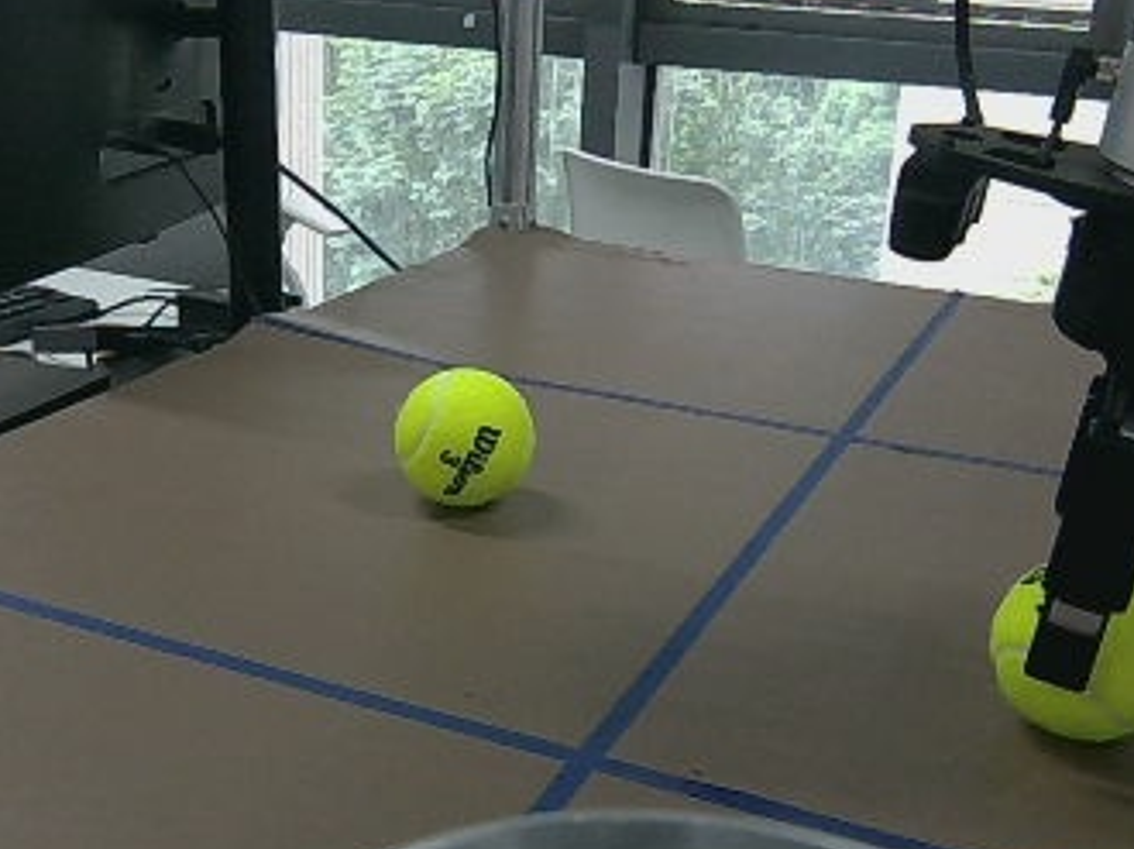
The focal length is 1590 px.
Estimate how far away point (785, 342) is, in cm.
109.7
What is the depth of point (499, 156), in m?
1.35
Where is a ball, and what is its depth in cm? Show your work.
Position in the image: (462, 424)
Endpoints: (396, 438), (534, 438)
Size in pixels = 534 − 396 = 138 px
Physical size ≈ 6.6 cm
Distance = focal length × physical size ÷ size in pixels = 1590 × 6.6 ÷ 138 = 76.0 cm
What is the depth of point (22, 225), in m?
1.01
